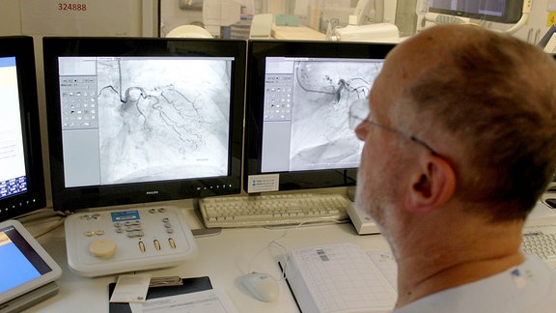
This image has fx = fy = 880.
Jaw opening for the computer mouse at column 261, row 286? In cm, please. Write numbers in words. five centimetres
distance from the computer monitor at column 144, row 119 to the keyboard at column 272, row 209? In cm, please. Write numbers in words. forty-one centimetres
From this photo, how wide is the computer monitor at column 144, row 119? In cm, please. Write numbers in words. forty-one centimetres
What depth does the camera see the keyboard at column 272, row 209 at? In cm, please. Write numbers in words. two hundred ten centimetres
